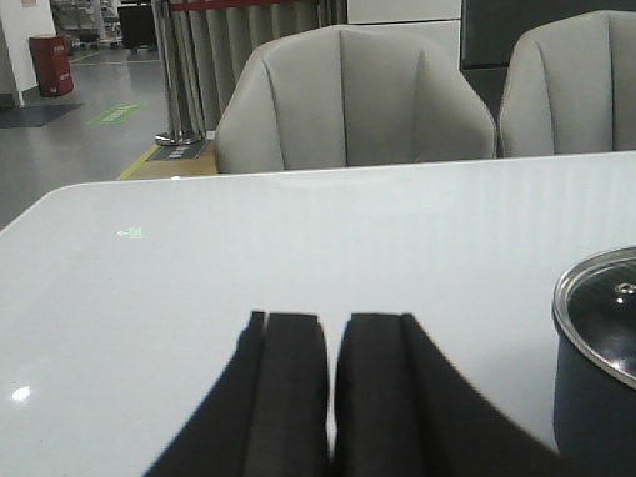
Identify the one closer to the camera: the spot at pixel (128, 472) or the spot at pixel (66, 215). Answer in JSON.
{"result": "spot at pixel (128, 472)"}
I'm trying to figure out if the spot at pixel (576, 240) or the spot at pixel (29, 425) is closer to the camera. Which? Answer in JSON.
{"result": "spot at pixel (29, 425)"}
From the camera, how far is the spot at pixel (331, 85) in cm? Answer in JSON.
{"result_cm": 112.9}
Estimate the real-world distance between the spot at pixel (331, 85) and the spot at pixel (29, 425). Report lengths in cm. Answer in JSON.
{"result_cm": 85.4}
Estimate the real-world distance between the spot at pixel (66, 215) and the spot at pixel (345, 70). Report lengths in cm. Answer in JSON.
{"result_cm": 59.3}
